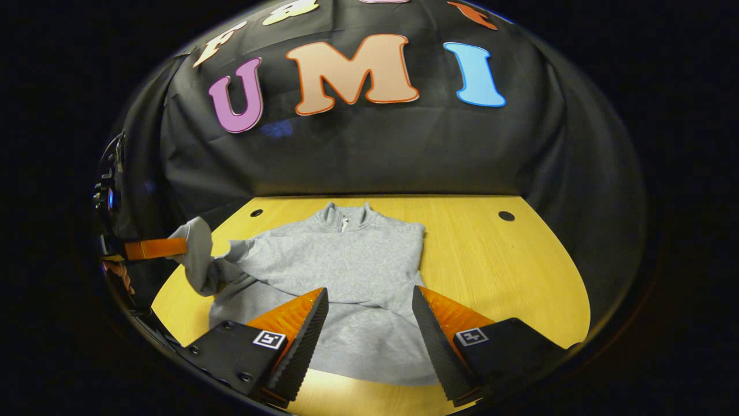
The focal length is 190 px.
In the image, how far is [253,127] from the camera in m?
0.50

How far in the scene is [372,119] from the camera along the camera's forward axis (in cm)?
50.6

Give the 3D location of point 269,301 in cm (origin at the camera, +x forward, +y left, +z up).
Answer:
(28.9, 19.7, -19.8)

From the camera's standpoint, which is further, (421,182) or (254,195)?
(254,195)

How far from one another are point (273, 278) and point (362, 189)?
435mm

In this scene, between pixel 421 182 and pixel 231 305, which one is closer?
pixel 231 305

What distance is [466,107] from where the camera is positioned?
0.45 m

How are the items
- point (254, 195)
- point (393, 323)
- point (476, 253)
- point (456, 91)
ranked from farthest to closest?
point (254, 195), point (456, 91), point (476, 253), point (393, 323)

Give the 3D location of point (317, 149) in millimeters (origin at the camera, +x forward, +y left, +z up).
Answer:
(568, 174, 236)

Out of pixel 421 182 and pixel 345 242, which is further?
pixel 421 182

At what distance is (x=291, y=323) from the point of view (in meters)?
0.09

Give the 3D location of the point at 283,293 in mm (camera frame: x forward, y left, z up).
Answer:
(309, 172, -181)

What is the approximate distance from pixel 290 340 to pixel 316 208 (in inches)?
21.72

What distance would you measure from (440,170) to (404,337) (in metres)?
0.54

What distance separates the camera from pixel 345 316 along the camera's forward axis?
0.883ft

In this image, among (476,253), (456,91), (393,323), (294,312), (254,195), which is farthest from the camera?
(254,195)

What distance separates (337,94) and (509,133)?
601 mm

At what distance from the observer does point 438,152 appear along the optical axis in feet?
1.76

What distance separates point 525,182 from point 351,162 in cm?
69.7

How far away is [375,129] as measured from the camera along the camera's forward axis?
0.52 metres

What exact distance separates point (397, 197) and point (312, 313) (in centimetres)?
54.9

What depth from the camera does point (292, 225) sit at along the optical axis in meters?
0.52

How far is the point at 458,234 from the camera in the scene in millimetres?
431
